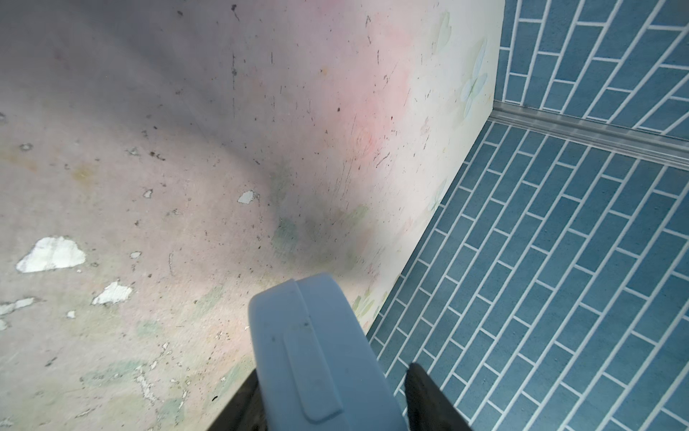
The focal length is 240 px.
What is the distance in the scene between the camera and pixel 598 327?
472 mm

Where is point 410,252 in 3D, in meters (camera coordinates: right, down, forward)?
(0.190, 0.054, 0.621)

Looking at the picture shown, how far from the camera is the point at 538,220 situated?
0.545 meters

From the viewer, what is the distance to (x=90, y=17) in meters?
0.091

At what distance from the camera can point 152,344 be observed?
0.575 feet

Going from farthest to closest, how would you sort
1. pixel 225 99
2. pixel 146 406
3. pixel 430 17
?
pixel 430 17 > pixel 146 406 > pixel 225 99

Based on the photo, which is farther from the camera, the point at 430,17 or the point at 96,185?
the point at 430,17

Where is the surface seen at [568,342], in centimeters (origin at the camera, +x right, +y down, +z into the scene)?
(47.4, 21.3, 49.1)

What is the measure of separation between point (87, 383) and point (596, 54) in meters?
0.708

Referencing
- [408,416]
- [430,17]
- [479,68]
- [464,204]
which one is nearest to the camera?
[408,416]

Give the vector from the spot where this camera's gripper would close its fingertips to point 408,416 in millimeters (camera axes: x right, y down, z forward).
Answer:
(26, 13, -7)

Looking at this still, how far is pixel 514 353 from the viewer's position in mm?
532

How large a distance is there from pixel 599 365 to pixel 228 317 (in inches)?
26.63

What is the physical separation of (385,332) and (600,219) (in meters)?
0.534

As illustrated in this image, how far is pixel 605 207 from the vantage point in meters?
0.493

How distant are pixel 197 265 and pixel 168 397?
13.0 centimetres

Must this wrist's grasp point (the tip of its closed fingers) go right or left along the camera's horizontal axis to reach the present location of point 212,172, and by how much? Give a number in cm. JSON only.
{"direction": "left", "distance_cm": 7.8}

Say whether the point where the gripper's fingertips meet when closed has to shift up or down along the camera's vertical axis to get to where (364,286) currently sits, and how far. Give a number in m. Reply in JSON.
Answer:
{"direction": "down", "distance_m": 0.053}

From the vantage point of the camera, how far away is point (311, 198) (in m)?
0.235

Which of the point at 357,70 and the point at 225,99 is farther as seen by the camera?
the point at 357,70

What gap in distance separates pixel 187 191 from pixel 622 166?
761 mm

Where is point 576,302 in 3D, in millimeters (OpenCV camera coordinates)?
(493, 137, 494)

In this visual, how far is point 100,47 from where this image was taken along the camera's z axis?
96 millimetres

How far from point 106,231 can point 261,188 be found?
0.299ft

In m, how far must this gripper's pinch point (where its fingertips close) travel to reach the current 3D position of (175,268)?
0.131

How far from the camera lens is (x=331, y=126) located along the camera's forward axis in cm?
21.0
